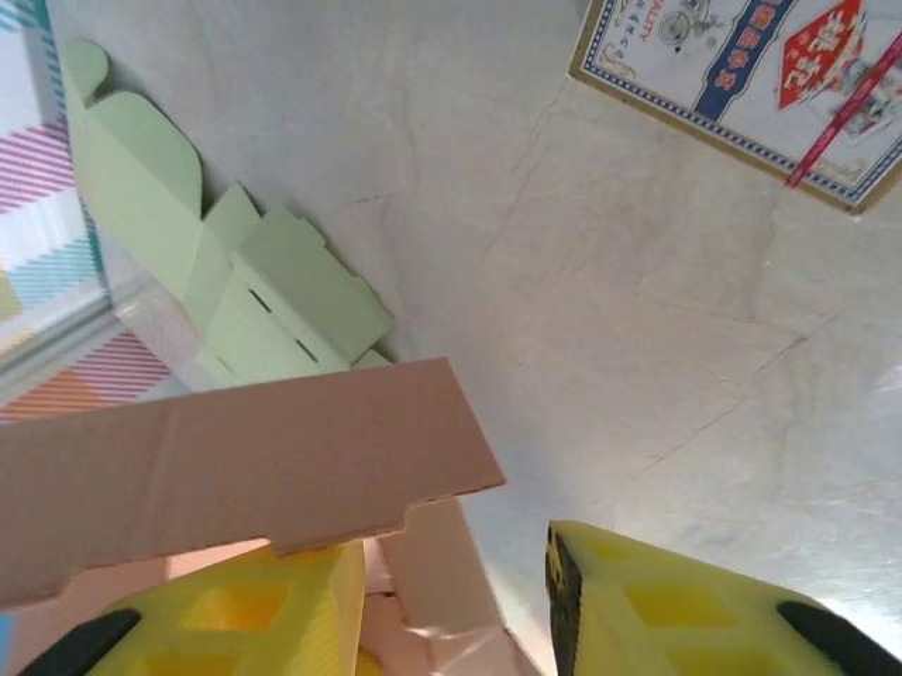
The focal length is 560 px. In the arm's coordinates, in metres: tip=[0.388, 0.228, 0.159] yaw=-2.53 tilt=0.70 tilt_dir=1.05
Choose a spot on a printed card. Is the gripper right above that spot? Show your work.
Printed card: pixel (733, 71)
Where the gripper would land: (719, 207)
Gap right in the image ≈ -0.004 m
Gap up in the image ≈ 0.045 m
Image right, in the arm's axes = (cos(yaw), sin(yaw)) = (cos(-2.53), sin(-2.53)) = (-0.819, -0.574)
Image up, in the arm's axes = (-sin(yaw), cos(yaw)) = (0.574, -0.819)
Move = gap right × image right + gap up × image up = -0.004 × (-0.819, -0.574) + 0.045 × (0.574, -0.819) = (0.029, -0.035) m
Target = tip + move = (0.388, 0.228) + (0.029, -0.035) = (0.417, 0.193) m
Length of the move = √(0.029² + (-0.035)²) = 0.045 m
Lined up (within 0.02 m)? 0.045 ≥ 0.02, so no
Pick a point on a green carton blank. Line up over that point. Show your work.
Green carton blank: pixel (240, 282)
Where the gripper would land: (719, 207)
Gap right in the image ≈ -0.263 m
Gap up in the image ≈ -0.126 m
Image right, in the arm's axes = (cos(yaw), sin(yaw)) = (cos(-2.53), sin(-2.53)) = (-0.819, -0.574)
Image up, in the arm's axes = (-sin(yaw), cos(yaw)) = (0.574, -0.819)
Move = gap right × image right + gap up × image up = -0.263 × (-0.819, -0.574) + (-0.126) × (0.574, -0.819) = (0.143, 0.254) m
Target = tip + move = (0.388, 0.228) + (0.143, 0.254) = (0.531, 0.482) m
Length of the move = √(0.143² + 0.254²) = 0.291 m
Lined up before moving (within 0.02 m)? 0.291 ≥ 0.02, so no
